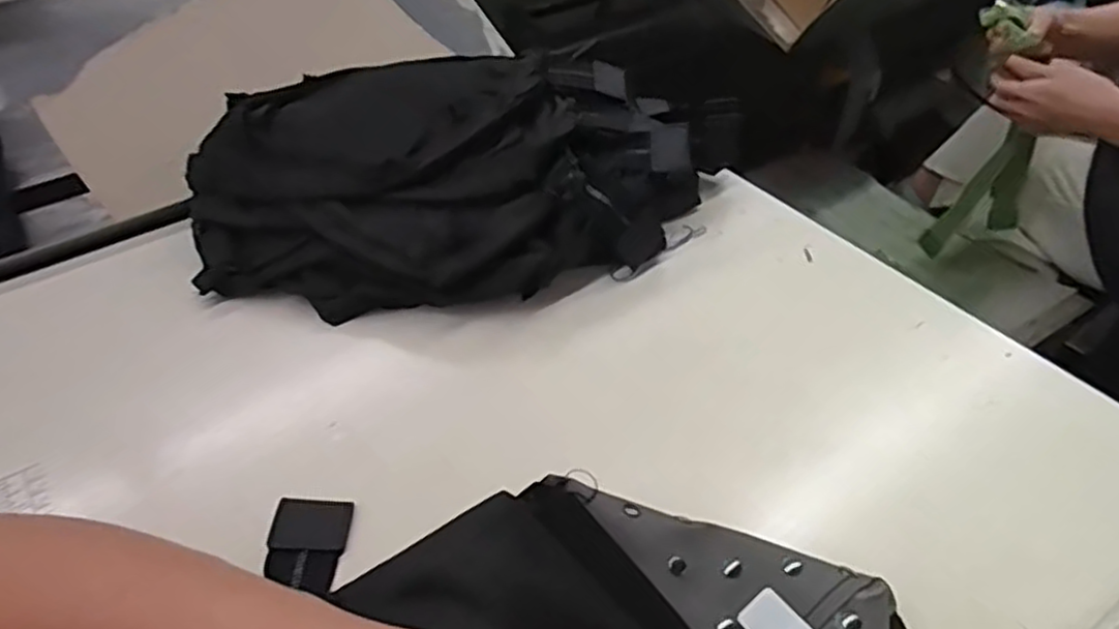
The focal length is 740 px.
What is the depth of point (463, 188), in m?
0.47
